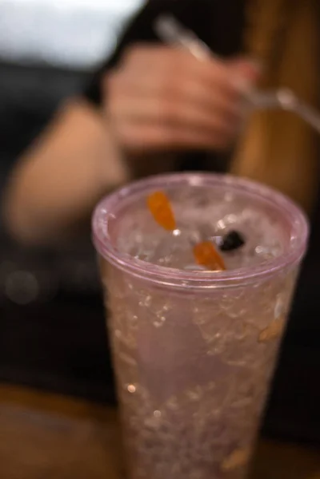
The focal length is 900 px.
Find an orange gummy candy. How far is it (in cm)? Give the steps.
Location: (162, 210)
Endpoints: (153, 193), (172, 230)
Span in the image = √((172 - 153)² + (230 - 193)²) = 42 px
True span ≈ 1.9 cm
Depth = focal length · true span / span in the image = 900 · 1.9 / 42 = 40.7 cm
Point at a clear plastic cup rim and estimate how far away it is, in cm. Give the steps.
Location: (199, 276)
Endpoints: (92, 228), (308, 235)
Span in the image = √((308 - 92)² + (235 - 228)²) = 216 px
True span ≈ 9.7 cm
Depth = focal length · true span / span in the image = 900 · 9.7 / 216 = 40.4 cm
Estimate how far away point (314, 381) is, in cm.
50.0
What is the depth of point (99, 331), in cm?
53.5
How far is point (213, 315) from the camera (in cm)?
39.0
